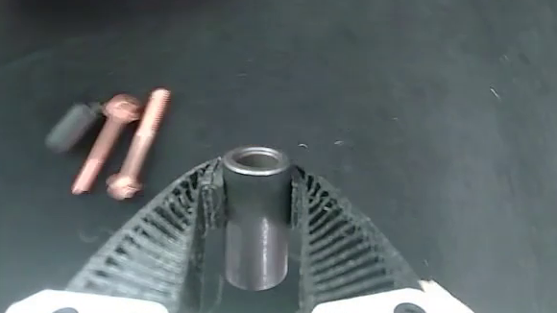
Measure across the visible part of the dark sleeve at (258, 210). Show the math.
True size ≈ 4.4 cm
Endpoints: (257, 147), (261, 290)
Size in the image = √((261 - 257)² + (290 - 147)²) = 143 px
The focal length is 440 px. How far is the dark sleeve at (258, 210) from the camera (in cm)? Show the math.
Depth = focal length · true size / size in the image = 440 · 4.4 / 143 = 13.5 cm
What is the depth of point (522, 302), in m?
0.264
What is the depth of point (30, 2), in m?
0.294
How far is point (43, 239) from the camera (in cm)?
31.9
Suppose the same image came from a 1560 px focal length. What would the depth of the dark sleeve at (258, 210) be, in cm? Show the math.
Depth = focal length · true size / size in the image = 1560 · 4.4 / 143 = 48.0 cm
